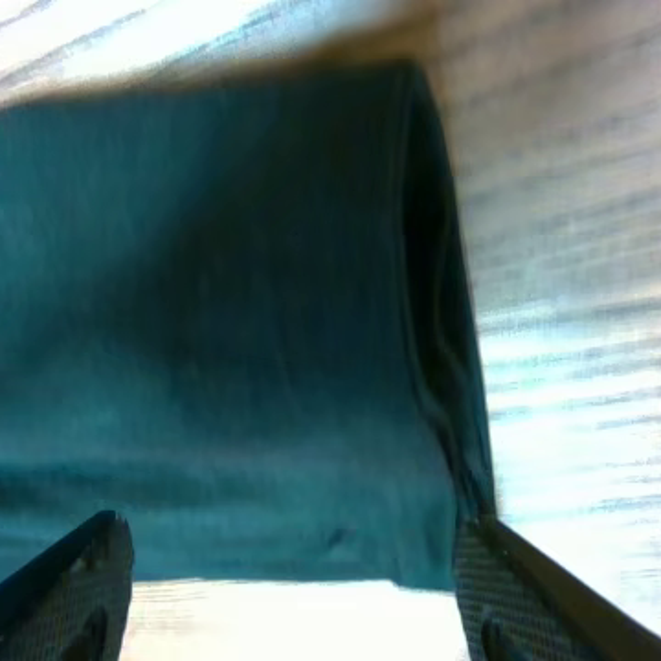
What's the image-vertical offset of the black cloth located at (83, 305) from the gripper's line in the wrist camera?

Around 13 millimetres up, I think.

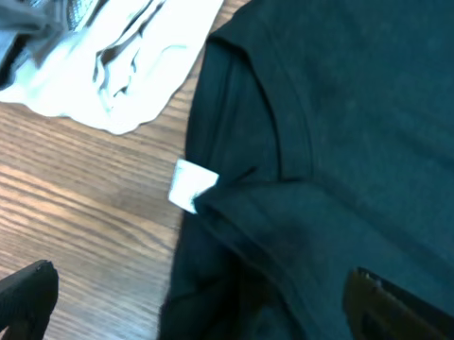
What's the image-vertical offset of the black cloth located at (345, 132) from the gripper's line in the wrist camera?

Around 8 millimetres up, I think.

